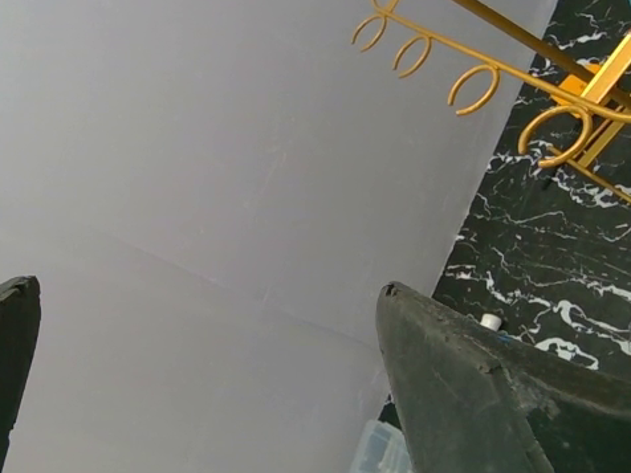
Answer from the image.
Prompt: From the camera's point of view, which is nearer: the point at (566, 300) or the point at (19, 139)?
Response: point at (19, 139)

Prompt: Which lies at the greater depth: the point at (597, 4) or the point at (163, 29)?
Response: point at (597, 4)

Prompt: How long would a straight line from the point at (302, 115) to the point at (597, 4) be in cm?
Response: 39.1

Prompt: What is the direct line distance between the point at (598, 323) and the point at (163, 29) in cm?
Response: 52.5

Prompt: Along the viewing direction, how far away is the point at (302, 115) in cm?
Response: 66.6

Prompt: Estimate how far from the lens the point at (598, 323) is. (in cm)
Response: 61.3

